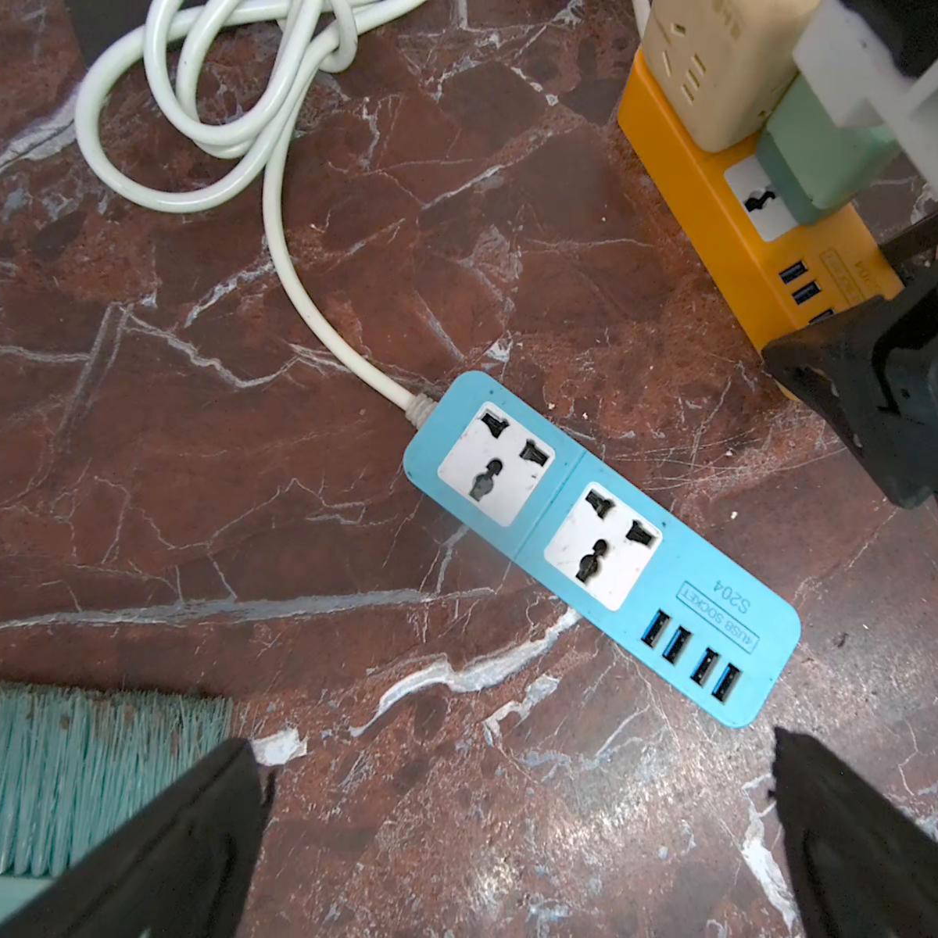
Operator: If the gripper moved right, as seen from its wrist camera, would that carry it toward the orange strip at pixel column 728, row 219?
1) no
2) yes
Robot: 2
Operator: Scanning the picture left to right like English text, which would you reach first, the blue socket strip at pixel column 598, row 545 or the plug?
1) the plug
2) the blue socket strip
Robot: 2
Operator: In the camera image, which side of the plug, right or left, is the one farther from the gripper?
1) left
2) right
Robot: 2
